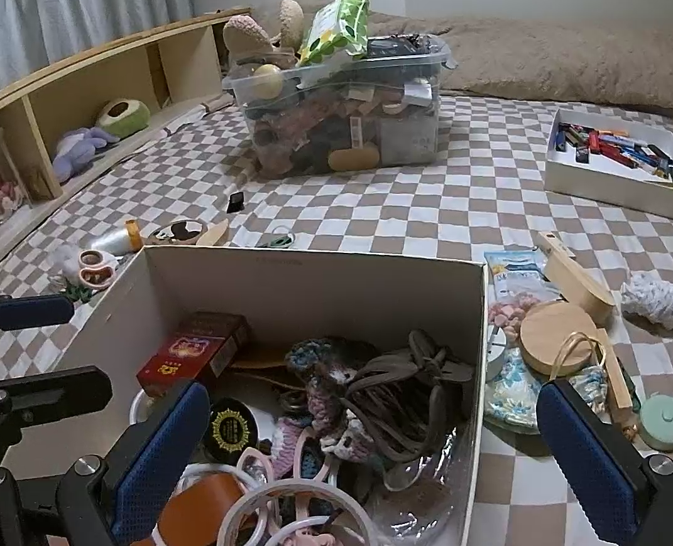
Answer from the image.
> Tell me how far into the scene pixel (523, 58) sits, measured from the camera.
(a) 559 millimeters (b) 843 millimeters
(b) 843 millimeters
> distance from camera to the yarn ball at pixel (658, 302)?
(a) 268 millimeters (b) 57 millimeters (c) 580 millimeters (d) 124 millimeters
(a) 268 millimeters
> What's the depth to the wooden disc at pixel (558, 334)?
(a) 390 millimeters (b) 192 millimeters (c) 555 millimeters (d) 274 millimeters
(d) 274 millimeters
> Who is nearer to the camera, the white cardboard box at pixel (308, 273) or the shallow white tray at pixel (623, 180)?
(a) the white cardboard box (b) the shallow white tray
(a) the white cardboard box
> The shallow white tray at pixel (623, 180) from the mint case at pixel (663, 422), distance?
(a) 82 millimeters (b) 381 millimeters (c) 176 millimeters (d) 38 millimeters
(b) 381 millimeters
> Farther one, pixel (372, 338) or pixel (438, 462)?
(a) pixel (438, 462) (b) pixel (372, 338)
(b) pixel (372, 338)
